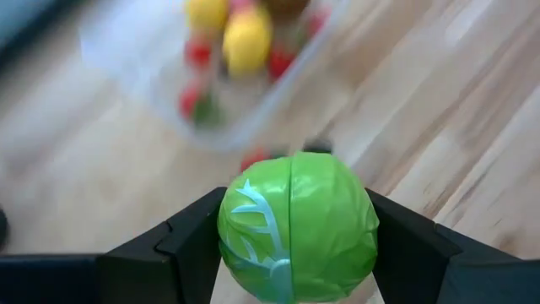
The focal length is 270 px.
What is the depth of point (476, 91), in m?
0.265
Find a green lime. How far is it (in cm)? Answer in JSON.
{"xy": [294, 224], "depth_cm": 7.5}
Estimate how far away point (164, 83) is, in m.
0.268
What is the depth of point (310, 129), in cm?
26.1
